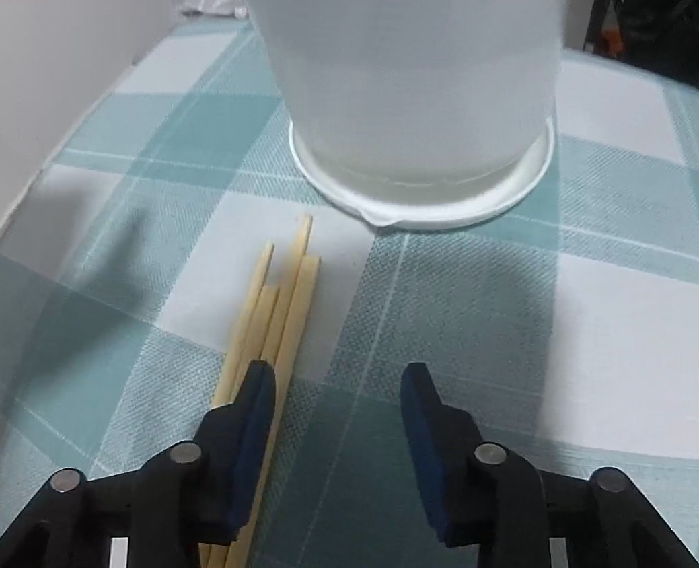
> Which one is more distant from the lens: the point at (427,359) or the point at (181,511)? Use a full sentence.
Of the point at (427,359) and the point at (181,511), the one farther from the camera is the point at (427,359).
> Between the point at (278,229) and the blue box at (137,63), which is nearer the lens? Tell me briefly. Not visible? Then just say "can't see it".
can't see it
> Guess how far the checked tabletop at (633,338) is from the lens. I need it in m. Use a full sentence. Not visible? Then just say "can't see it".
In this image, the depth of the checked tabletop at (633,338) is roughly 0.122 m.
